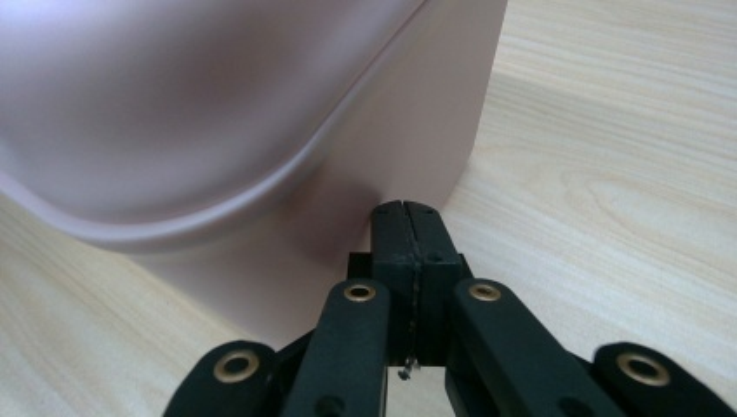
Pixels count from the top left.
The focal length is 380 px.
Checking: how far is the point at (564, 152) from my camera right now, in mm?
Roughly 210 mm.

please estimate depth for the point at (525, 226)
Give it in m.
Roughly 0.186 m.

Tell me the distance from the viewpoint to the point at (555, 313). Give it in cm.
Roughly 16.2 cm.

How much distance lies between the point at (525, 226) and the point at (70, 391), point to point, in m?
Roughly 0.216 m.

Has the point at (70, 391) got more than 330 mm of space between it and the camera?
No.

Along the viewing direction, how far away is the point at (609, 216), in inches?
Roughly 7.3 in.

